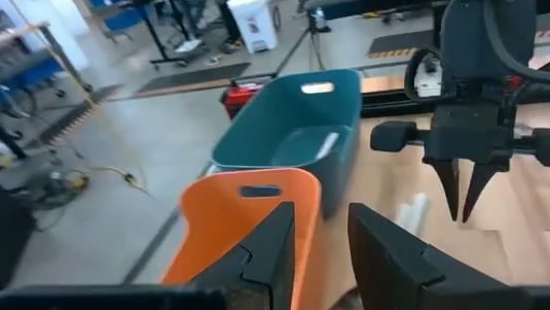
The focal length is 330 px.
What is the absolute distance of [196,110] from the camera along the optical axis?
313.6 cm

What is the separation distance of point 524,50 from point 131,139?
320.2 cm

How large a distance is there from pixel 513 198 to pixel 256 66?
3374 millimetres

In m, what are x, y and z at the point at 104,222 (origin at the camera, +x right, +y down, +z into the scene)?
(-1.082, 0.432, 2.157)

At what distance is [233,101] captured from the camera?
2.18m

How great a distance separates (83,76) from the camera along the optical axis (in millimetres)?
5241

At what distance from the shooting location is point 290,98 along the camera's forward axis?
0.65 m

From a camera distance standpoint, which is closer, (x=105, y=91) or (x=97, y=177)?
(x=97, y=177)

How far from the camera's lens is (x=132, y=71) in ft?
15.75

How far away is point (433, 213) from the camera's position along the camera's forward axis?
42.7cm

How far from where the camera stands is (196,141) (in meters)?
2.66

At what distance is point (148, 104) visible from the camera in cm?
361.8

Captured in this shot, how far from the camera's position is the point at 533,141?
280 millimetres

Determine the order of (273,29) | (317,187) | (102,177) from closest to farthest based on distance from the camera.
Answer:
(317,187), (102,177), (273,29)

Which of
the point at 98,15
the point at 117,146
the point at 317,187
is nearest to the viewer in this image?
the point at 317,187

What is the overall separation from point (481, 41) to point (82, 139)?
375.0 cm

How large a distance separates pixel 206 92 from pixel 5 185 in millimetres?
1849

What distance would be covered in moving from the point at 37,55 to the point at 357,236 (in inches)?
191.85

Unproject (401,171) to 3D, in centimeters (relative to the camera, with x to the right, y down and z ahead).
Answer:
(19.7, 2.6, 50.8)

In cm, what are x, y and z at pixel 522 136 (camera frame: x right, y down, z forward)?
(22.6, -1.7, 28.9)

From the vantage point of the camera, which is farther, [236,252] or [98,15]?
[98,15]

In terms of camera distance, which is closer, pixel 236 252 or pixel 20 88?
pixel 236 252
